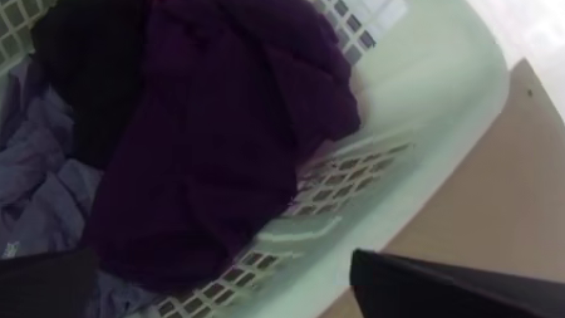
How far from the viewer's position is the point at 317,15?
0.411 meters

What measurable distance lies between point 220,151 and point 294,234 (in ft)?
0.364

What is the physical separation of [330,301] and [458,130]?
142mm

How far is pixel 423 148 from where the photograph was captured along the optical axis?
0.280 m

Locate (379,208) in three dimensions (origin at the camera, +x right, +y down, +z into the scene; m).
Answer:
(0.057, 0.028, 0.247)

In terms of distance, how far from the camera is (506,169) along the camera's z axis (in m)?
0.311

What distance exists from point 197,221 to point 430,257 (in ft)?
0.643

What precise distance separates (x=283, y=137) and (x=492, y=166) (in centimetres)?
18.5

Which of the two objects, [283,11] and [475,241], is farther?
[283,11]

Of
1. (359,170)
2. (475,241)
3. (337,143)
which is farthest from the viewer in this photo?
(337,143)

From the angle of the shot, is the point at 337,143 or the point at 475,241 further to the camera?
the point at 337,143

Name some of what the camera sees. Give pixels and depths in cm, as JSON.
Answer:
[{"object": "black cloth", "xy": [94, 54], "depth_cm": 40.5}, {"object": "greyish-blue cloth", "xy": [28, 180], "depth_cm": 39.8}, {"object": "dark purple cloth", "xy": [221, 118], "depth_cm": 38.4}]

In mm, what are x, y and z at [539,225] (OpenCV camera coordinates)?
(215, 55, 312)

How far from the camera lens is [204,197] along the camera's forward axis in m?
0.374

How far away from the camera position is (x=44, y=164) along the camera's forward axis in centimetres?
40.9

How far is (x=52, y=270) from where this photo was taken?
0.259 feet

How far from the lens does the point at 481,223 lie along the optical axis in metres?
0.292

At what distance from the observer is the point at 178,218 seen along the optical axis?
1.205 feet
